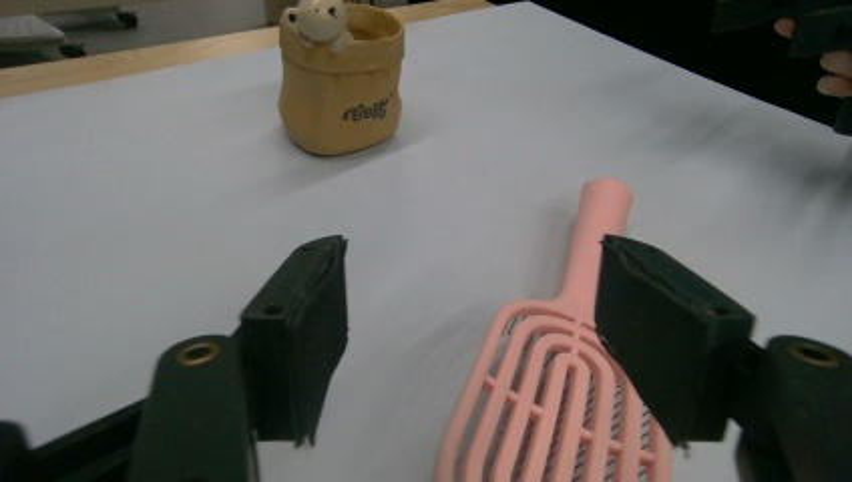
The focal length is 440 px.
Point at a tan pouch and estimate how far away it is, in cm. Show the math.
Pixel: (338, 101)
Edges: (284, 79), (398, 79)
Span in pixels = 398 - 284 = 114 px
Physical span ≈ 7.3 cm
Depth = focal length · physical span / span in pixels = 440 · 7.3 / 114 = 28.2 cm
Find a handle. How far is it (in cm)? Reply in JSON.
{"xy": [605, 195], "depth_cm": 25.6}
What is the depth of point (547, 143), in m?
0.351
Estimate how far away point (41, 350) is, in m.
0.181
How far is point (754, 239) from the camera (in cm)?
29.5
